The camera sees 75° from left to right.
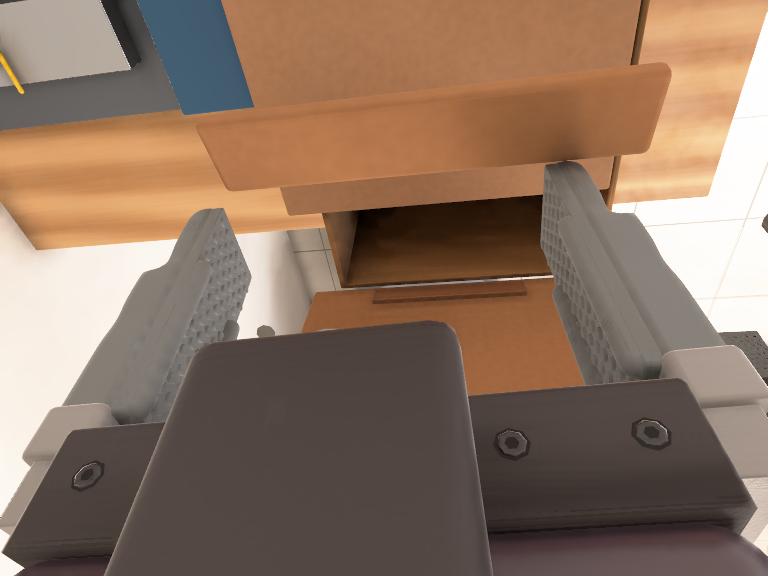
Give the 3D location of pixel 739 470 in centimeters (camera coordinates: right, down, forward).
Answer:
(4.9, 2.5, 7.0)

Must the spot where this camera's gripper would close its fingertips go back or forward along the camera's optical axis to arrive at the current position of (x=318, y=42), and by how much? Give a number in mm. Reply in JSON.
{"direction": "forward", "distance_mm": 131}

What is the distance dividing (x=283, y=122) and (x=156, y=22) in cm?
28.9

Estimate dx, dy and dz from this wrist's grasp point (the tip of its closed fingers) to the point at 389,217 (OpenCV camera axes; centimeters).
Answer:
(0.5, -4.9, 33.4)

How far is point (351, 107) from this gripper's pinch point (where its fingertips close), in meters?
0.04

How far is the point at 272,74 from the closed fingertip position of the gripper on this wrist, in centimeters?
19.3

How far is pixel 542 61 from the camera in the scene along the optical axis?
0.29 m

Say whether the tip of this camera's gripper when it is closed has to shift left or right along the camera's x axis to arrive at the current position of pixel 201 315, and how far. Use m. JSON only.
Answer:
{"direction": "left", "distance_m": 0.048}

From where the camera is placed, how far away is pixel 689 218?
1407 millimetres

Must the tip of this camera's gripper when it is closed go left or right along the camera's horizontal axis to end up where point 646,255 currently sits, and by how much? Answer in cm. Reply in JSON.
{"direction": "right", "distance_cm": 5.5}

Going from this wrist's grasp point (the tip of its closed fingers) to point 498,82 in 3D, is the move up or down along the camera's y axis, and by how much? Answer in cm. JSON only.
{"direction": "up", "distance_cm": 3.1}

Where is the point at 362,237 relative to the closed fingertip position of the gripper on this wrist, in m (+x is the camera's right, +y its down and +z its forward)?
(-0.021, -0.028, 0.315)

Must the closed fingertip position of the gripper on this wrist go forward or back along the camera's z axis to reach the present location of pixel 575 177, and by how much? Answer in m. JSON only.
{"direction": "back", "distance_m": 0.024}

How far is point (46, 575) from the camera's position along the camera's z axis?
6.3 cm

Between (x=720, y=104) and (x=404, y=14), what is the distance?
0.33 metres

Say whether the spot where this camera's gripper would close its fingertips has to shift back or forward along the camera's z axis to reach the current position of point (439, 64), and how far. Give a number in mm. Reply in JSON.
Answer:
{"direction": "forward", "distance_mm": 135}

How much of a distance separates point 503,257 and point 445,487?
39.3 cm

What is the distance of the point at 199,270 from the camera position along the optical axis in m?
0.13

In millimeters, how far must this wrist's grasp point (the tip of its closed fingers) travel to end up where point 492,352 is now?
200

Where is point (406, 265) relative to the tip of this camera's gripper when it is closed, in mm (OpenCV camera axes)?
(19, 0, 274)
